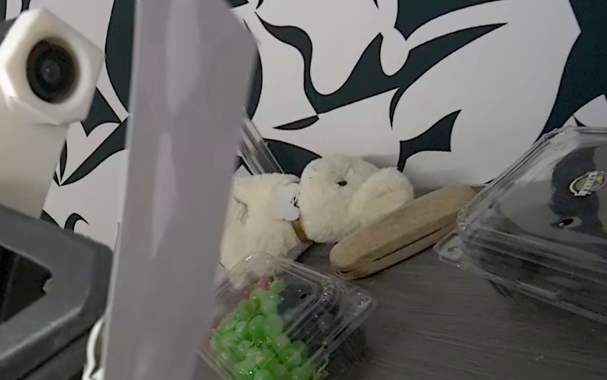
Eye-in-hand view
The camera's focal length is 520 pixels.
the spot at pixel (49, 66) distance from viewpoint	6.6 in.
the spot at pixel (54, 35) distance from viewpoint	6.5 in.
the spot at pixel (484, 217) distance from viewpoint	20.8 in.
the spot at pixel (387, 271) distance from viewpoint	26.4 in.
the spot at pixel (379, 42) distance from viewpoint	28.2 in.
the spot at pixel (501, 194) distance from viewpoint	21.4 in.
